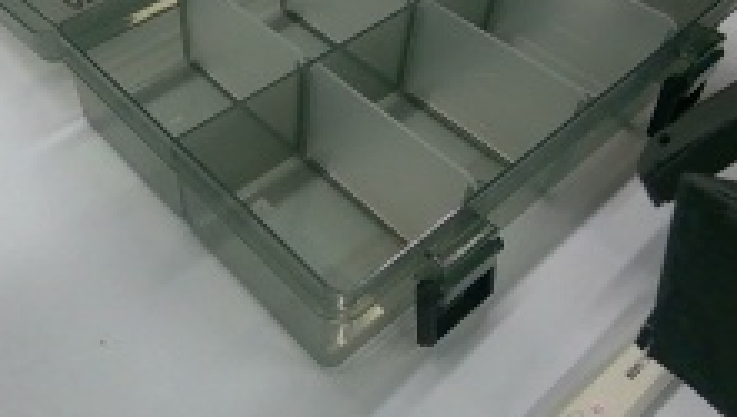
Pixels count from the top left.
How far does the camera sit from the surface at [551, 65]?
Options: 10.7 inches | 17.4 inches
10.7 inches
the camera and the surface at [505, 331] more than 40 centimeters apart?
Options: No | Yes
No
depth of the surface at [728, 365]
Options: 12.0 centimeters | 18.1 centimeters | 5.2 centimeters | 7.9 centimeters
7.9 centimeters
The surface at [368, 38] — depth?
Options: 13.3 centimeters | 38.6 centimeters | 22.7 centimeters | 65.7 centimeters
22.7 centimeters
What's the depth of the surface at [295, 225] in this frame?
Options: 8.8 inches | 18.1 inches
8.8 inches
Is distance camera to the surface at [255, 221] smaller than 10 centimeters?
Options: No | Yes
No
